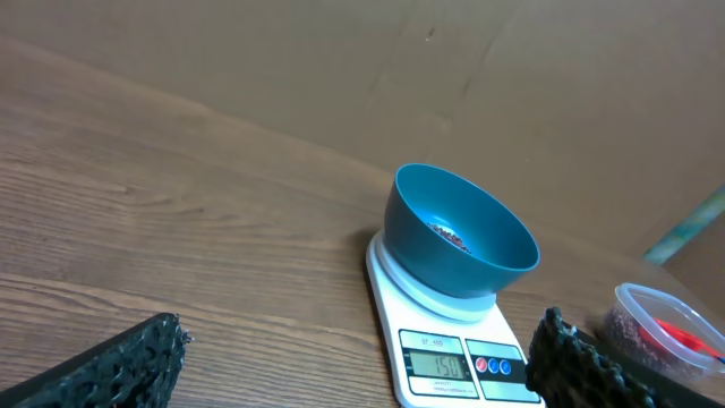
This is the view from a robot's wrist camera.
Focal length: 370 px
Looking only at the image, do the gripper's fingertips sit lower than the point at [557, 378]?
No.

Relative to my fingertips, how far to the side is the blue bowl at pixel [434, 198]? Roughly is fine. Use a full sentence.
Lining my fingers up with the blue bowl takes a sideways move of 86 mm right.

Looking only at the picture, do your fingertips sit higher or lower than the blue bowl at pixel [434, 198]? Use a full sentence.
In the picture, the fingertips appear lower than the blue bowl at pixel [434, 198].

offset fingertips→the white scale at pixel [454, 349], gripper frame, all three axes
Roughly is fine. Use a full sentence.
For the jaws to reach the white scale, they need to travel 82 mm right, 189 mm down and 168 mm forward.

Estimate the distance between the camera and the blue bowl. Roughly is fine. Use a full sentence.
From the lens, the blue bowl is about 454 mm away.

